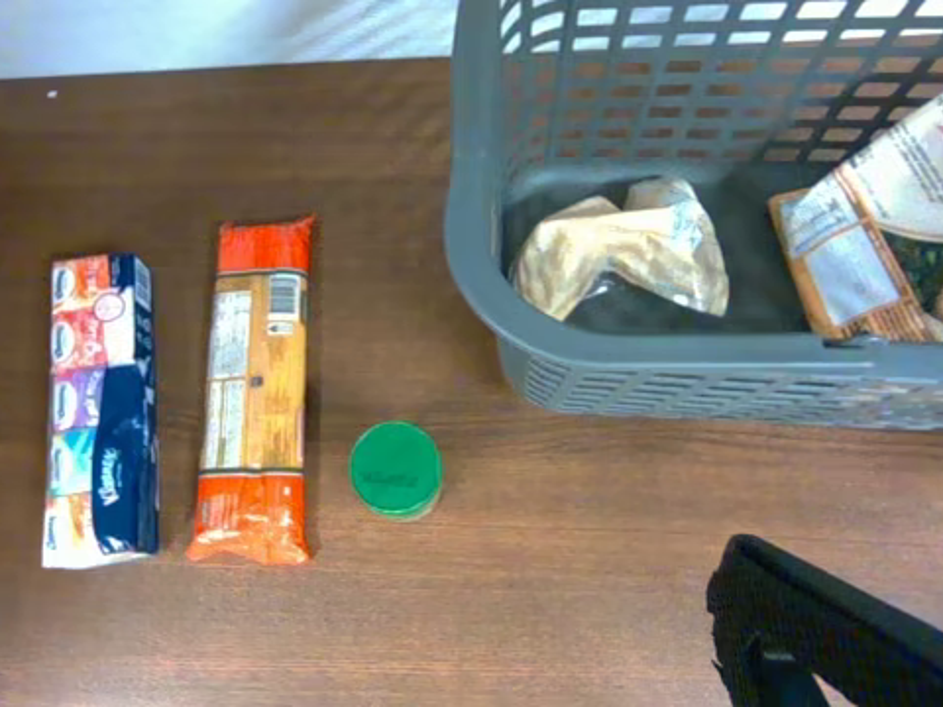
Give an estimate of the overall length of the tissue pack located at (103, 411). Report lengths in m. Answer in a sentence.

The longest measurement of the tissue pack located at (103, 411) is around 0.26 metres.

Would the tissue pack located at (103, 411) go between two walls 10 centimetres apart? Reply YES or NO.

YES

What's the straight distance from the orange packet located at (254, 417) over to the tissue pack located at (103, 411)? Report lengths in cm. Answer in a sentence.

In the real scene, the orange packet located at (254, 417) and the tissue pack located at (103, 411) are separated by 12 centimetres, point to point.

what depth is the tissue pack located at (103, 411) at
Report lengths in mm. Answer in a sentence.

Relative to the camera, the tissue pack located at (103, 411) sits at a depth of 521 millimetres.

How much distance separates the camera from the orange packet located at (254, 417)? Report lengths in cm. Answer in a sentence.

The depth of the orange packet located at (254, 417) is 53 centimetres.

